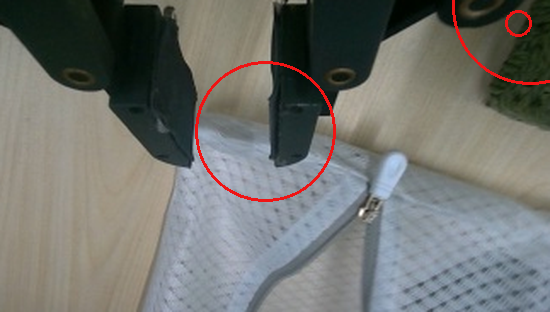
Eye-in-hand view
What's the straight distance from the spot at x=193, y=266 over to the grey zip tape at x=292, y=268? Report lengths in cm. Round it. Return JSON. {"answer_cm": 5}
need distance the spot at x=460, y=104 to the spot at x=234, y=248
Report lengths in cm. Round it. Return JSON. {"answer_cm": 12}
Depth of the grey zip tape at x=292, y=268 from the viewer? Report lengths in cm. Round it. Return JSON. {"answer_cm": 18}
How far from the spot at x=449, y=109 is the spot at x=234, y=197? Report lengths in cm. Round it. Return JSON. {"answer_cm": 10}
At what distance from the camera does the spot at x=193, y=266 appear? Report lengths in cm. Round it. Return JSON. {"answer_cm": 17}
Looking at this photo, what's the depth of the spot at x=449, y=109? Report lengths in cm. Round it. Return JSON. {"answer_cm": 16}
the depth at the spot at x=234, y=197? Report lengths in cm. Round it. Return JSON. {"answer_cm": 16}
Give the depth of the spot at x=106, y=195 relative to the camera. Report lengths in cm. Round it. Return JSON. {"answer_cm": 17}
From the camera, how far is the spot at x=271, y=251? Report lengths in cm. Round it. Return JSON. {"answer_cm": 17}
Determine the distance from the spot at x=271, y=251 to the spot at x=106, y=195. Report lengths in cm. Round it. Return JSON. {"answer_cm": 8}
